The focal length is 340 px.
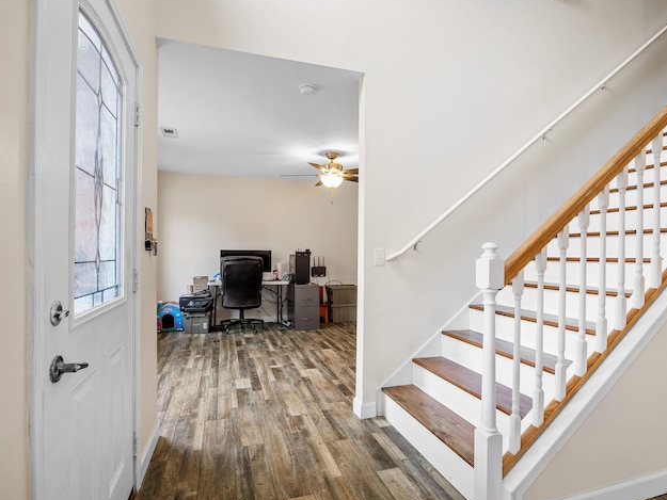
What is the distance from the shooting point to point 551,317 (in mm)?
2199

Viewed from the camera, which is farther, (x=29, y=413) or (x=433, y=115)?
(x=433, y=115)

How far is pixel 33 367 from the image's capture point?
2.51 ft

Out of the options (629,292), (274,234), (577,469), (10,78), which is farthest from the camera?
(274,234)

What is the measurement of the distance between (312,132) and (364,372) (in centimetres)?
259

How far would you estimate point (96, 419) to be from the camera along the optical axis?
1169mm

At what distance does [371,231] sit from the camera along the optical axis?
235cm

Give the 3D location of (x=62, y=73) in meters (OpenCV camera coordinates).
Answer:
(-0.73, -0.48, 0.91)

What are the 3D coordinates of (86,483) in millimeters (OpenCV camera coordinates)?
(-787, 746, 1083)

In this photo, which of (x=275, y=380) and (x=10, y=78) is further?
(x=275, y=380)

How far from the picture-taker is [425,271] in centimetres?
246

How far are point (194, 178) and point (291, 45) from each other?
395cm

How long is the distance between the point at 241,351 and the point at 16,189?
11.9 ft

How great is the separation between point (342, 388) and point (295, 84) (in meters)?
2.50

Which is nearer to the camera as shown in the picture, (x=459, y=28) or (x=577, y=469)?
(x=577, y=469)

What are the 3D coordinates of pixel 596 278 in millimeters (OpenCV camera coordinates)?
(1692, 186, 2183)

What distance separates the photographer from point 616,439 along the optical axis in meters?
1.50

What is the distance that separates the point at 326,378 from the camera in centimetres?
312

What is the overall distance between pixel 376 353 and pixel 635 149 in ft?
5.85

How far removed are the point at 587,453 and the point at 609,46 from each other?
327 cm

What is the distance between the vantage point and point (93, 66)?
3.92 feet

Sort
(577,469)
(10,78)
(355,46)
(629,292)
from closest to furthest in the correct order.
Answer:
1. (10,78)
2. (577,469)
3. (629,292)
4. (355,46)

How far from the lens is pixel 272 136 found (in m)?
3.86
